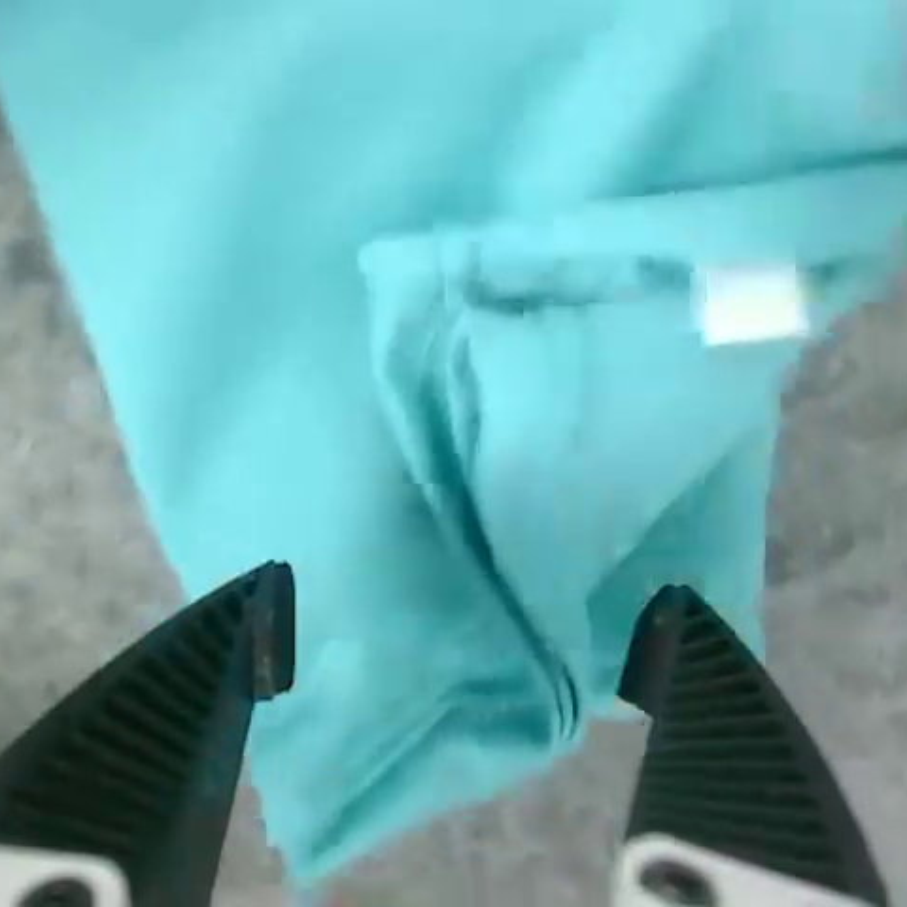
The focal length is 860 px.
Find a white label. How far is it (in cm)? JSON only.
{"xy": [749, 303], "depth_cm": 15.2}
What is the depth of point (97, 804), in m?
0.084
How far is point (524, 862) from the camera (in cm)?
23.3
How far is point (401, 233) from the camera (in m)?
0.155
